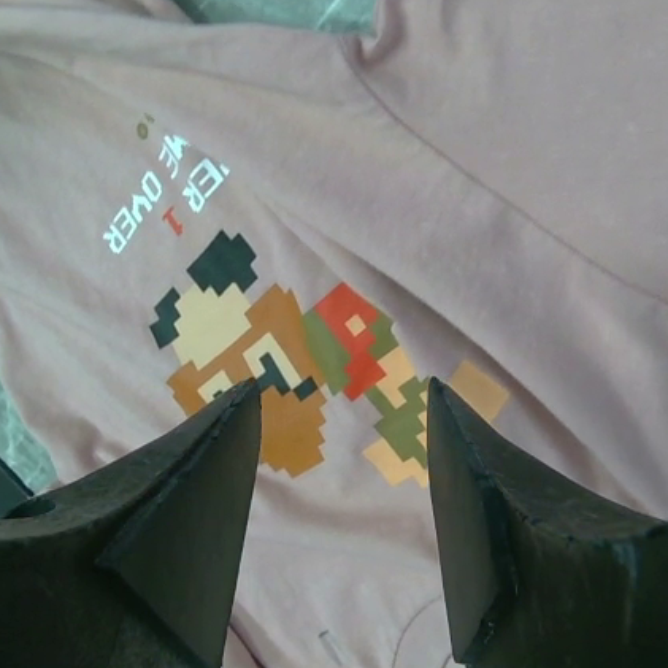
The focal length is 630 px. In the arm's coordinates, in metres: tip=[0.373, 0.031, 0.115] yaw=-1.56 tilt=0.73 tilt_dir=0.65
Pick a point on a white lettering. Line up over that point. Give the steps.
White lettering: pixel (151, 188)
Where the gripper would land: (480, 295)
Error right in the picture: about -0.165 m
Error up in the picture: about 0.033 m
Picture right, in the arm's axes = (cos(yaw), sin(yaw)) = (cos(-1.56), sin(-1.56)) = (0.011, -1.000)
Picture up, in the arm's axes = (-sin(yaw), cos(yaw)) = (1.000, 0.011)
Move = error right * picture right + error up * picture up = -0.165 * (0.011, -1.000) + 0.033 * (1.000, 0.011) = (0.031, 0.165) m
Target = tip + move = (0.373, 0.031) + (0.031, 0.165) = (0.404, 0.196) m
Distance to move = sqrt(0.031^2 + 0.165^2) = 0.168 m
Lined up before the move (within 0.02 m)? 0.168 >= 0.02, so no
